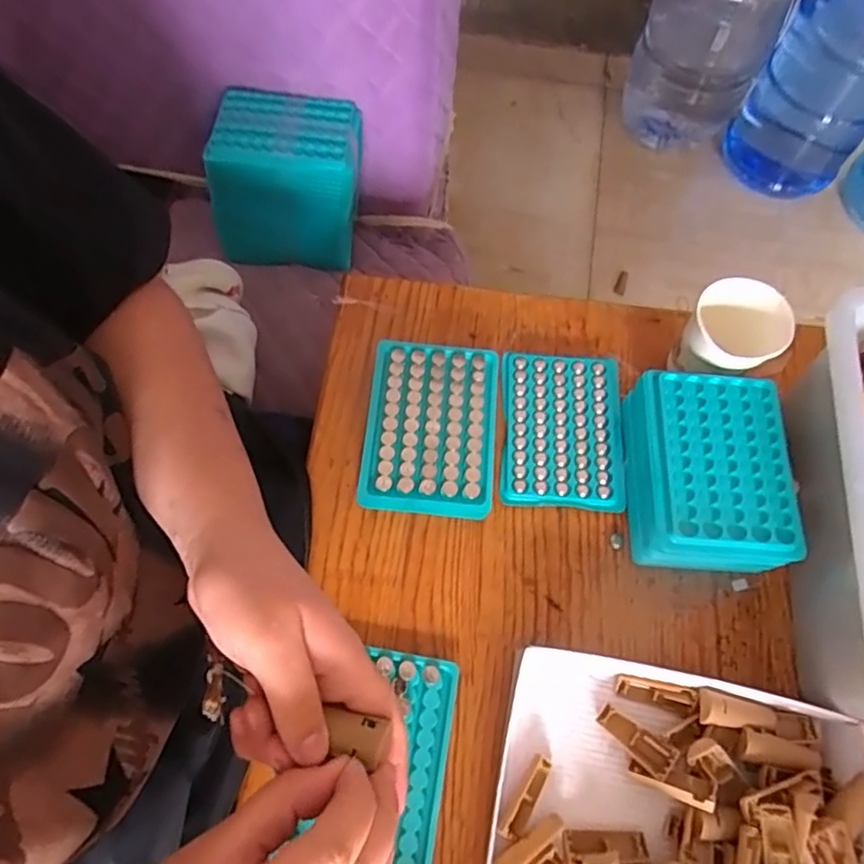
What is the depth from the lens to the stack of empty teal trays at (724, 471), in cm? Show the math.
Opposite edges: (710, 374), (710, 571)
Physical size across the view ≈ 14.0 cm
Size in the image = 571 - 374 = 197 px
Focal length ≈ 600 px
Depth = focal length × physical size / size in the image = 600 × 14.0 / 197 = 42.6 cm
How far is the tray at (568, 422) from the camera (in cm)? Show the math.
Opposite edges: (561, 356), (561, 507)
Physical size across the view ≈ 11.8 cm
Size in the image = 507 - 356 = 151 px
Depth = focal length × physical size / size in the image = 600 × 11.8 / 151 = 46.9 cm
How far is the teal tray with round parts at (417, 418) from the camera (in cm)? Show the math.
Opposite edges: (425, 344), (425, 514)
Physical size across the view ≈ 13.0 cm
Size in the image = 514 - 344 = 170 px
Depth = focal length × physical size / size in the image = 600 × 13.0 / 170 = 45.9 cm
